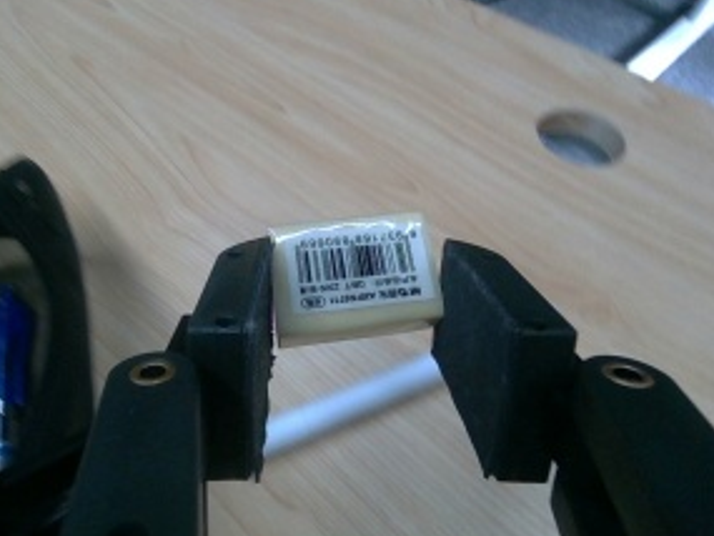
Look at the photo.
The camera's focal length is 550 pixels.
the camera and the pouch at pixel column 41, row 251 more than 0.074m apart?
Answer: yes
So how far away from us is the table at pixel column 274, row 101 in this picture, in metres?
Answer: 0.331m
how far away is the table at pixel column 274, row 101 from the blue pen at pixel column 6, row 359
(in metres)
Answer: 0.208m
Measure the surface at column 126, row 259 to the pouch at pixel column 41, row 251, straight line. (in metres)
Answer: 0.079m
